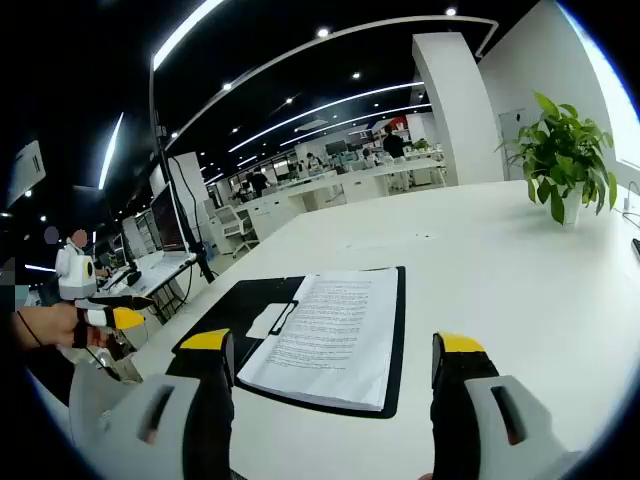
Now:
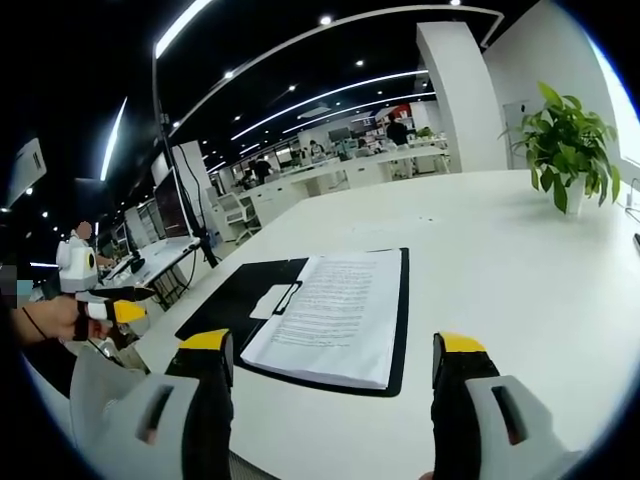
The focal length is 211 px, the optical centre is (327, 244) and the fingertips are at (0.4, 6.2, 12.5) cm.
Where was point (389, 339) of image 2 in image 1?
[385, 361]
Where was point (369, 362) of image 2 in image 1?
[365, 384]
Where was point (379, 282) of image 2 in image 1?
[375, 302]
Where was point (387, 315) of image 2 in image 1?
[383, 336]
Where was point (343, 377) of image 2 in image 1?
[339, 399]
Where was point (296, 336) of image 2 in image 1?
[292, 357]
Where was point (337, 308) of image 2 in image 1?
[333, 329]
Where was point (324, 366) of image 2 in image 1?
[320, 388]
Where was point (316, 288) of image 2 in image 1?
[312, 308]
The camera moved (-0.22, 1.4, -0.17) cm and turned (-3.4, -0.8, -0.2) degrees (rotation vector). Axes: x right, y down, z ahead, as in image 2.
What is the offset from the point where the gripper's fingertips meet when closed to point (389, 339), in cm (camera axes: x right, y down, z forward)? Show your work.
In image 1: (385, 361)
Lens distortion: too large to triangulate
Estimated depth ≈ 23.9 cm
Right of the camera ≈ 7.7 cm
Down from the camera ≈ 12.0 cm
From the fingertips = (right, down, depth) - fingertips = (7.7, 12.0, 23.9) - (0.4, 6.2, 12.5) = (7.3, 5.8, 11.4) cm
Would closing now pinch that exact spot? no
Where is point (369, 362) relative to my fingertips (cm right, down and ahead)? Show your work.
In image 1: (365, 384)
Lens distortion: too large to triangulate
Estimated depth ≈ 21.6 cm
Right of the camera ≈ 4.9 cm
Down from the camera ≈ 13.8 cm
From the fingertips = (right, down, depth) - fingertips = (4.9, 13.8, 21.6) - (0.4, 6.2, 12.5) = (4.5, 7.6, 9.1) cm
Would closing now pinch that exact spot? no
